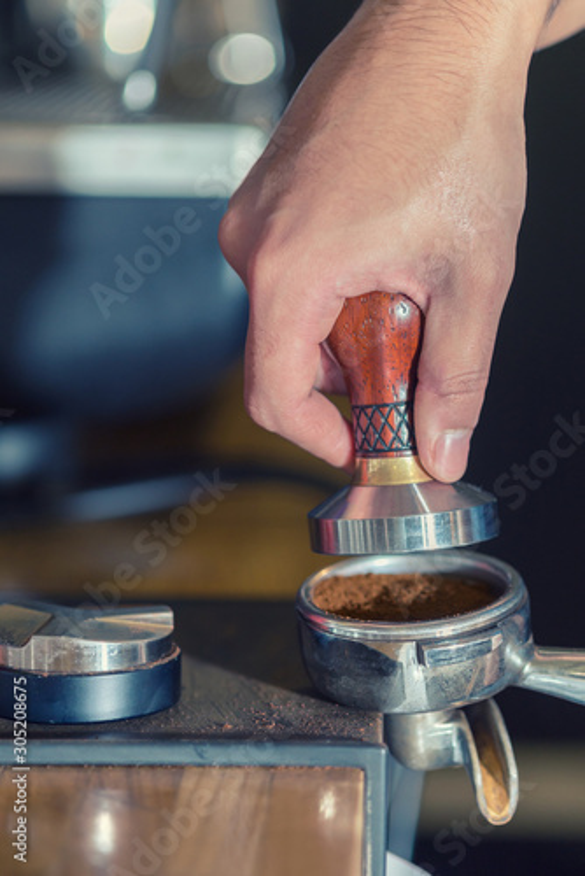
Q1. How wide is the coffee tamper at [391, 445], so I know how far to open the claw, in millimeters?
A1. Maybe 56 mm.

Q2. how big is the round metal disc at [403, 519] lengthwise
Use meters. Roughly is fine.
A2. Estimated 0.06 m.

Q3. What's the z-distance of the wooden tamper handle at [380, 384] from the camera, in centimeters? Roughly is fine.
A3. Roughly 42 cm from the viewpoint.

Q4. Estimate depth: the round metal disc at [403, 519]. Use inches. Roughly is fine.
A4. About 16 in from the camera.

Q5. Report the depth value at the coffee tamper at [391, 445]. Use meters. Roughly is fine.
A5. Close to 0.42 m.

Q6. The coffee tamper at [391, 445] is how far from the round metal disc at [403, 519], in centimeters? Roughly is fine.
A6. ~3 cm

